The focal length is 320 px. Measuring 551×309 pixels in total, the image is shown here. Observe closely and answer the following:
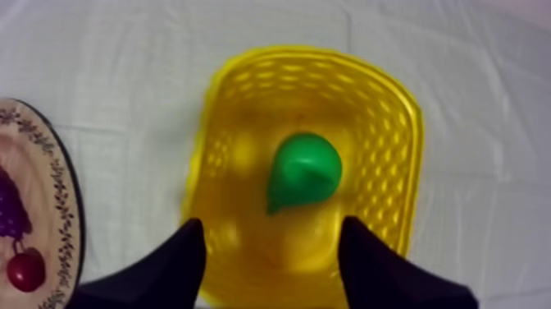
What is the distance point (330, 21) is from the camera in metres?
0.345

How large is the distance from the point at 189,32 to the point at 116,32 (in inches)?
3.62

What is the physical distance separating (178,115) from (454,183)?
333 mm

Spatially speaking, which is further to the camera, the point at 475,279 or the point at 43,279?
the point at 475,279

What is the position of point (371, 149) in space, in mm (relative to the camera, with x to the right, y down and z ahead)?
(86, -6, 306)

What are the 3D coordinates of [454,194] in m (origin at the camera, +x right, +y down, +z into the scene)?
(0.212, 0.048, 0.355)

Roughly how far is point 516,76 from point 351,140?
30.5 cm

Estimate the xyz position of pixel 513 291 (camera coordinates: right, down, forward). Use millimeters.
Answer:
(350, 207, 362)

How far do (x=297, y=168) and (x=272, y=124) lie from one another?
0.227ft

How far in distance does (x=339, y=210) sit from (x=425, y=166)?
11.8 centimetres

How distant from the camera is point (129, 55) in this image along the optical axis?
315mm

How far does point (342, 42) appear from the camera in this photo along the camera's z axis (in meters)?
0.346

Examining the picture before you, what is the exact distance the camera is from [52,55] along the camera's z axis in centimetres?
30.2

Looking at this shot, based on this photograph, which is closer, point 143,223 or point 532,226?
point 143,223

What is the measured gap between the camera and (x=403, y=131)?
0.263 m

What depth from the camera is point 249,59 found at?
8.80 inches

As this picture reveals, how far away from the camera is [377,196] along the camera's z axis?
29.2 cm

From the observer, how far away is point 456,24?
36.8 cm

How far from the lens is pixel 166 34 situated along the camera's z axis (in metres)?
0.321

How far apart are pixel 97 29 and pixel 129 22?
0.044 metres

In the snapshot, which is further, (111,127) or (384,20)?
(384,20)
